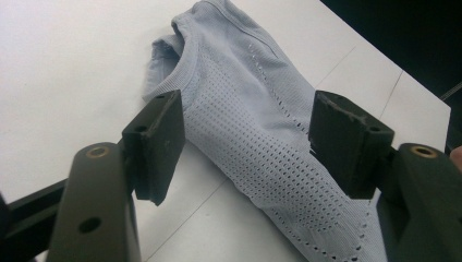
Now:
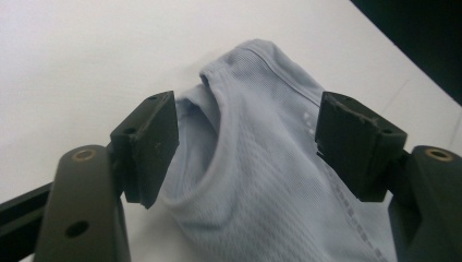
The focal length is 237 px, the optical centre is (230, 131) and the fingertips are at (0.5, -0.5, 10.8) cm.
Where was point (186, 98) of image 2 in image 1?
[162, 40]
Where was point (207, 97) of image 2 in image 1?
[178, 40]
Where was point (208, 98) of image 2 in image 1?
[179, 40]
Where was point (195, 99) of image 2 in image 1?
[169, 41]
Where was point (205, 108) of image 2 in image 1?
[176, 47]
